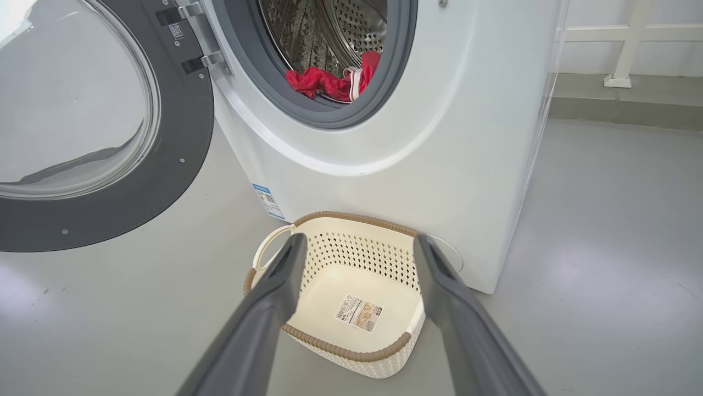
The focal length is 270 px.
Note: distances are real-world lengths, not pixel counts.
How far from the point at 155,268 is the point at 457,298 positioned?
932mm

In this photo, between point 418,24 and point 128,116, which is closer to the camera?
point 418,24

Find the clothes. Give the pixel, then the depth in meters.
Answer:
(321, 82), 0.499 meters

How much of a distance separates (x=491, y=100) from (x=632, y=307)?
46.8cm

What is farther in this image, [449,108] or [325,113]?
[325,113]

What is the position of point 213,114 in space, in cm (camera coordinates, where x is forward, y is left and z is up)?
(51.2, 26.2, 20.2)

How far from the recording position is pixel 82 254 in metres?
0.918

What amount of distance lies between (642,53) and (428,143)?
3.804 ft

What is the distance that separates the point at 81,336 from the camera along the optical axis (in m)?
0.644

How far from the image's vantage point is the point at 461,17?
0.852 ft

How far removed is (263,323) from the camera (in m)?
0.070

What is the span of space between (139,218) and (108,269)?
524mm

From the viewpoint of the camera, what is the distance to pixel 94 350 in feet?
1.980

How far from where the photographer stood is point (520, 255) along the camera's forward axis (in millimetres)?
564

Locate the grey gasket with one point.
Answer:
[330, 118]

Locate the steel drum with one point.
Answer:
(351, 27)

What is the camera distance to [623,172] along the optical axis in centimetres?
67.9

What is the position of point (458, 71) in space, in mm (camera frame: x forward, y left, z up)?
(284, -115, 158)

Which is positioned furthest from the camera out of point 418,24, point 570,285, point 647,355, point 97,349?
point 97,349

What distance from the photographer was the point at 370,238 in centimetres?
54.0
